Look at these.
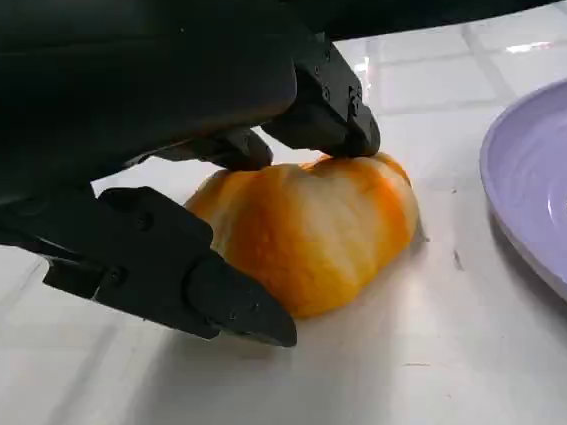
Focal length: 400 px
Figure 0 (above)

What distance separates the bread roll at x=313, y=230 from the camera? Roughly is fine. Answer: ~5 inches.
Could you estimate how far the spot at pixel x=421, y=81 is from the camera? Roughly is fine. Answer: ~12 inches.
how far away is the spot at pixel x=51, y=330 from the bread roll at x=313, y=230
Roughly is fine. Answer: ~5 inches.
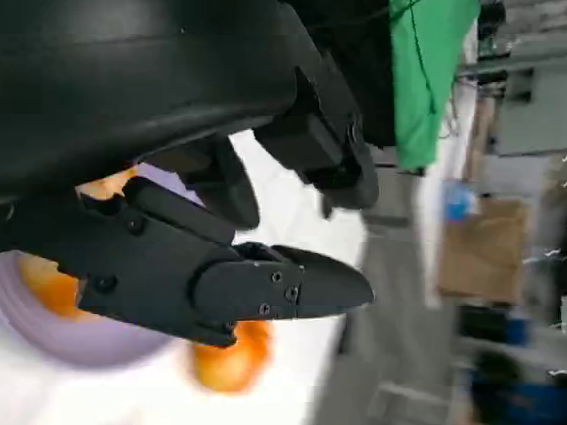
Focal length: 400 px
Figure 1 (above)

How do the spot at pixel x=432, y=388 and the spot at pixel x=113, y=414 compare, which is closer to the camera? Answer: The spot at pixel x=113, y=414.
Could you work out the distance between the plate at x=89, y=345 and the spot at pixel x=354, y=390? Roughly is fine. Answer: ~94 inches.
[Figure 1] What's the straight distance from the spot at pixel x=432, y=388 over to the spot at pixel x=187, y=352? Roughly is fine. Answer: ~174 inches.
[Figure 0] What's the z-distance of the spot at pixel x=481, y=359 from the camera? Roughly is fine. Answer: ~5 inches.
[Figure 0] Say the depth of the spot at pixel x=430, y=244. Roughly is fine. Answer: ~7 inches.
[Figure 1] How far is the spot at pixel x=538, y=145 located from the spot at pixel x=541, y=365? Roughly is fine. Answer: ~142 inches.
